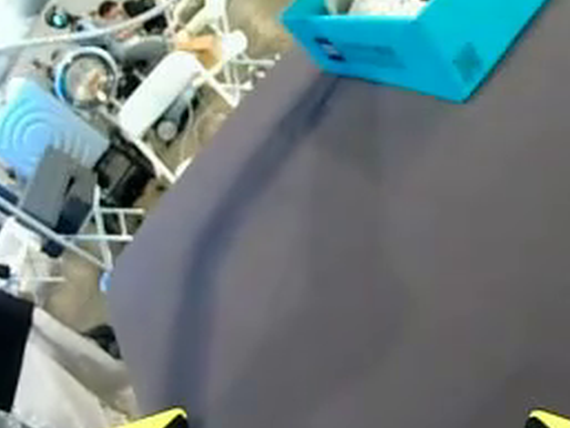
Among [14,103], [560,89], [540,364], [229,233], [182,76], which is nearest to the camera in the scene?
[540,364]

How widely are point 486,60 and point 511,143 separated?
0.14 metres

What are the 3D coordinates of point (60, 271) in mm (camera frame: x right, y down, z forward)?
(-2155, 501, 4072)

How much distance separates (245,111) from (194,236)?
310 mm

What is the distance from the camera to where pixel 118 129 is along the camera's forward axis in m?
3.51

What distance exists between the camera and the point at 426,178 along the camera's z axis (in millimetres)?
534

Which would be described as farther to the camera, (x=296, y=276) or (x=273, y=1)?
(x=273, y=1)

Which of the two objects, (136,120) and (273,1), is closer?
(136,120)

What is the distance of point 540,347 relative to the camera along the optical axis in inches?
13.31

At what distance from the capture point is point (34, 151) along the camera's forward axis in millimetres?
3028

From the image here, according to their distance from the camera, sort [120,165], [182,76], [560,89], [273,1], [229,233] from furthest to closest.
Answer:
[273,1]
[120,165]
[182,76]
[229,233]
[560,89]

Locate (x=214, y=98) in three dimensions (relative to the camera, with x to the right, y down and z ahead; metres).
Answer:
(-0.558, -0.883, 3.491)

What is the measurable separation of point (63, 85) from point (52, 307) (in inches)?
81.85

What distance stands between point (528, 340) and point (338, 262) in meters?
0.26

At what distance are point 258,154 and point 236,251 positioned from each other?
0.689ft

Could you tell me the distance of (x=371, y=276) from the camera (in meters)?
0.51

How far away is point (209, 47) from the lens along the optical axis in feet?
8.54

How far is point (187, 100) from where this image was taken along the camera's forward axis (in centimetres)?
361.8

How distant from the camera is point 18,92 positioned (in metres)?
2.87

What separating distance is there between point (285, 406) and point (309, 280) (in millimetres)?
160

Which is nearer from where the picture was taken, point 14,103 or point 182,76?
point 182,76

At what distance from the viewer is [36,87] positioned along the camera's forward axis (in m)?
2.93

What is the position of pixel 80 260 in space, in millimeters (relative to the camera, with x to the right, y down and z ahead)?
(-1861, 384, 3935)
